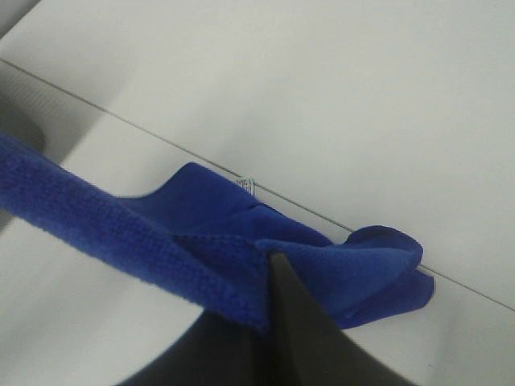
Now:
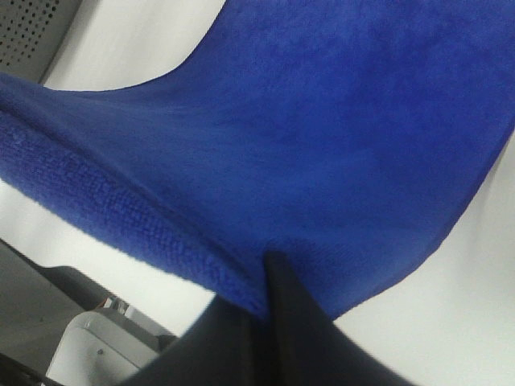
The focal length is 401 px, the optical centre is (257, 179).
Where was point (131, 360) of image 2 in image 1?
out of view
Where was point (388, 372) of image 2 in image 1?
on the gripper
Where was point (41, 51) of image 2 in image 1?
out of view
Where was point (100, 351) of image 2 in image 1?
out of view
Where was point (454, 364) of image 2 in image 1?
out of view
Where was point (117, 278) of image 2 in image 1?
out of view
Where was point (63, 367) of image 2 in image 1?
out of view
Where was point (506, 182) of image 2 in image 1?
out of view
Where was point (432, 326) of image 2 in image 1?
out of view
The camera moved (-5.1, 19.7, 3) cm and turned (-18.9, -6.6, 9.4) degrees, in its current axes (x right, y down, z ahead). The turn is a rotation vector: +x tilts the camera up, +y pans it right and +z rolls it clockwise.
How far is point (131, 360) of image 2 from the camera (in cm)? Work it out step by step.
Match in image 1: out of view, so can't triangulate
Depth by eye ~ 67.4 cm
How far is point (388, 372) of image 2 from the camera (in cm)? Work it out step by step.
Match in image 1: it moves with the camera, so can't triangulate
Depth by eye ~ 6.3 cm
